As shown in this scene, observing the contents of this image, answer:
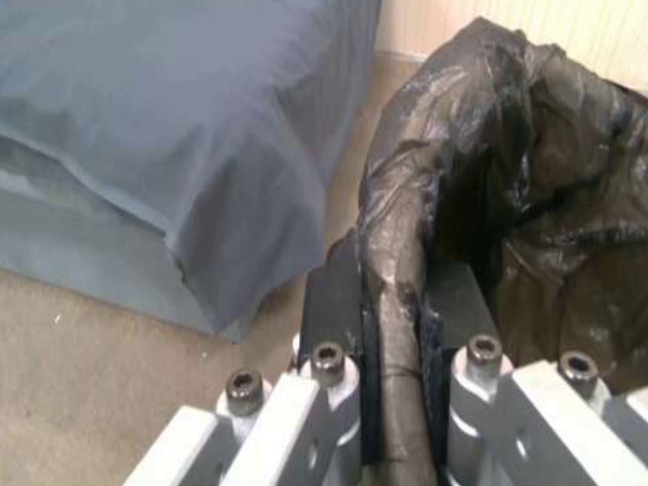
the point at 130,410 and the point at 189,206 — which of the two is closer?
the point at 189,206

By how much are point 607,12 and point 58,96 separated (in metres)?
1.100

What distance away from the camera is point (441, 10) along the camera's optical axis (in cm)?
108.4

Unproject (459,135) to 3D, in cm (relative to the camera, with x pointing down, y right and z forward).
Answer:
(-3.0, 5.0, 15.8)

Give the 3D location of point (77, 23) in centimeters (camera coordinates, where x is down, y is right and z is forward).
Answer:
(-19.2, -28.6, 51.4)

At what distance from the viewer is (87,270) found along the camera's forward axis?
63.4cm

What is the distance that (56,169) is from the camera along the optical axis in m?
0.454

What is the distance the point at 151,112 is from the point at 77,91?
7.9cm

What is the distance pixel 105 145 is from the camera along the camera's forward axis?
412 millimetres

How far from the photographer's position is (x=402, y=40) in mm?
1156

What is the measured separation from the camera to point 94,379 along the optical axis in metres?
0.597

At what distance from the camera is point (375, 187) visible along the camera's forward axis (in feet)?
0.478

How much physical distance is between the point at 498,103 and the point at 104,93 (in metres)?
0.382

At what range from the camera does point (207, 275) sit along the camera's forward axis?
436 mm

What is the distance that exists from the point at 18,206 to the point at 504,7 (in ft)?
3.392

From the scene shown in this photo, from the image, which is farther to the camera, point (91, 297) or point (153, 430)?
point (91, 297)

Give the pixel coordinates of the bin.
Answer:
(627, 274)

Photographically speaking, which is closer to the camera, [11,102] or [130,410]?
[11,102]
